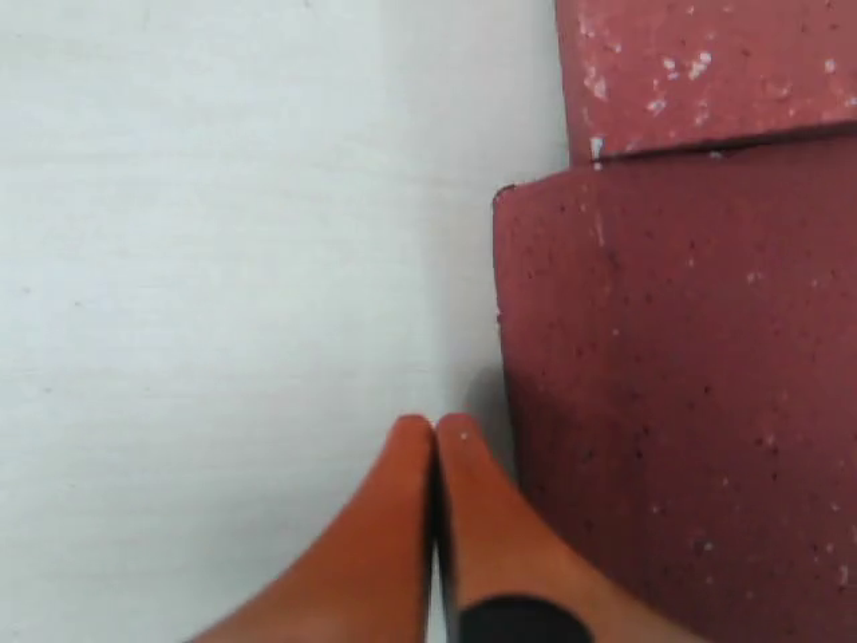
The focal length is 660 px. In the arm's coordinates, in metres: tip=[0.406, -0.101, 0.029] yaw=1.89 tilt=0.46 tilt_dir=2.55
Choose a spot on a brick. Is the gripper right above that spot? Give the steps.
Brick: pixel (676, 294)
Going straight down, the gripper lands at: (368, 408)
Error right in the image ≈ 0.042 m
Error up in the image ≈ 0.031 m
Image right, in the arm's axes = (cos(yaw), sin(yaw)) = (cos(1.89), sin(1.89)) = (-0.314, 0.949)
Image up, in the arm's axes = (-sin(yaw), cos(yaw)) = (-0.949, -0.314)
Move = error right × image right + error up × image up = 0.042 × (-0.314, 0.949) + 0.031 × (-0.949, -0.314) = (-0.043, 0.030) m
Target = tip + move = (0.406, -0.101) + (-0.043, 0.030) = (0.363, -0.071) m
Distance to move = √((-0.043)² + 0.030²) = 0.052 m
Lined up (within 0.02 m)? 0.052 ≥ 0.02, so no
